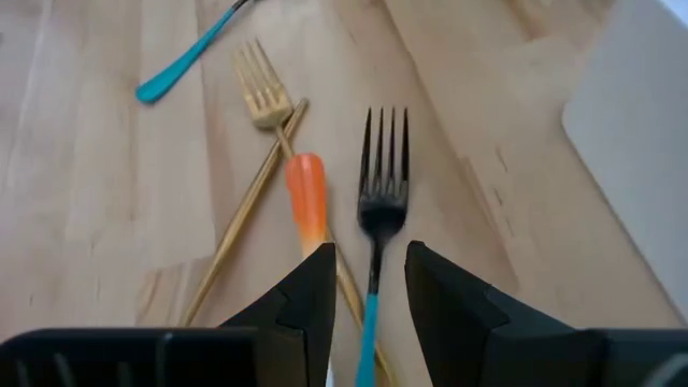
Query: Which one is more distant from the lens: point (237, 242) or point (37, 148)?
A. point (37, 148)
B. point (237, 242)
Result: A
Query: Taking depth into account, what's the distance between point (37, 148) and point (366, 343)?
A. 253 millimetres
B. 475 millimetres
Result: A
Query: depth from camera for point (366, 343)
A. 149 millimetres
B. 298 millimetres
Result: A
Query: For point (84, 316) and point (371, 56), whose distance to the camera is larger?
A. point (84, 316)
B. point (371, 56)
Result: B
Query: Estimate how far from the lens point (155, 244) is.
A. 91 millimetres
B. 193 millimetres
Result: B
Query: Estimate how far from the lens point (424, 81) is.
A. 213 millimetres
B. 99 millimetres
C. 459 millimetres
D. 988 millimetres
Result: A
